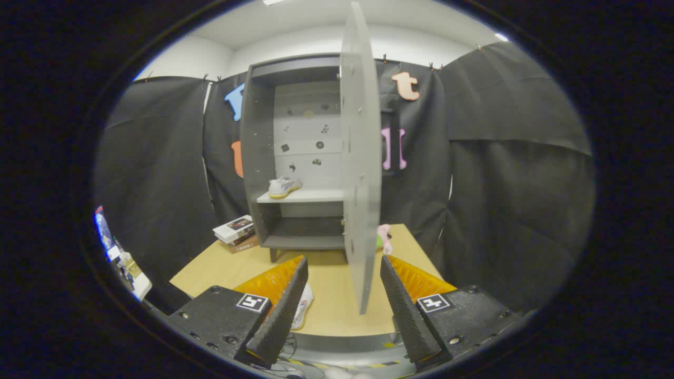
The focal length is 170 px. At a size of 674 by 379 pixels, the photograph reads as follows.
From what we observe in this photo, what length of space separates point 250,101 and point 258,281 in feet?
2.253

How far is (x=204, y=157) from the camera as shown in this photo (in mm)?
958

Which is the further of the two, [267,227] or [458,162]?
[458,162]

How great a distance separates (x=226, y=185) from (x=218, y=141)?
0.387m

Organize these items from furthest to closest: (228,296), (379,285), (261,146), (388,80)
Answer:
(388,80) → (261,146) → (379,285) → (228,296)

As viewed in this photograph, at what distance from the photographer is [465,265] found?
0.885 metres

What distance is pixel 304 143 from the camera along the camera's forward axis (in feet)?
2.571

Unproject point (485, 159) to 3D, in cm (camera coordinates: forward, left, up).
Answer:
(70.7, -81.3, 24.2)

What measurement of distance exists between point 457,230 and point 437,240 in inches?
10.31

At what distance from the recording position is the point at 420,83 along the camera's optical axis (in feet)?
2.967

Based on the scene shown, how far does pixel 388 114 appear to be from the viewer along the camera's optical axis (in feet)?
3.236

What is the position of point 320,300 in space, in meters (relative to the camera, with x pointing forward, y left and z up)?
(0.468, 0.073, -0.396)

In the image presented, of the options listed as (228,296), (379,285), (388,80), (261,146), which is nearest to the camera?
(228,296)

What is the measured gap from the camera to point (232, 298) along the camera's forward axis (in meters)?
0.063

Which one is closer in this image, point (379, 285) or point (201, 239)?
point (379, 285)

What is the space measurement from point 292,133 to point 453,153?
1.052 metres

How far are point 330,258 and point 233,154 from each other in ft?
3.325

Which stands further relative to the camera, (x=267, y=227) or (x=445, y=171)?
(x=445, y=171)

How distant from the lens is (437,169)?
1.083 meters

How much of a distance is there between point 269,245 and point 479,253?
118.0 cm

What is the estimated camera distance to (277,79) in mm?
531

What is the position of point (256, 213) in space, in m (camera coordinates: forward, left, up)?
(0.607, 0.335, -0.078)

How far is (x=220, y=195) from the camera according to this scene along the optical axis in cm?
104.1
